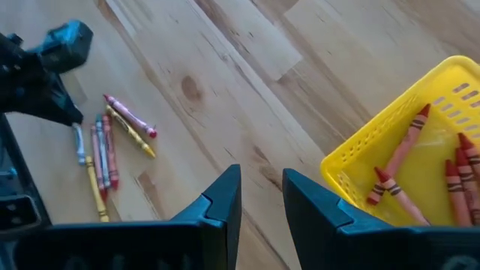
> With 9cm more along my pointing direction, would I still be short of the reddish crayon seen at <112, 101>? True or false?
true
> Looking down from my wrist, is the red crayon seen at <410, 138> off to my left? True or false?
false
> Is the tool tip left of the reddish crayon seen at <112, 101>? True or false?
false
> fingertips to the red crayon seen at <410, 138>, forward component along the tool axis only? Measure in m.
0.085m ahead.
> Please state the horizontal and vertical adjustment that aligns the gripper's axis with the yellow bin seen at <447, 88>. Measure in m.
Go 0.130m right and 0.027m up.
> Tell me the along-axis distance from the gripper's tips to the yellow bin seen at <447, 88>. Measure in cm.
It's 7.3cm.
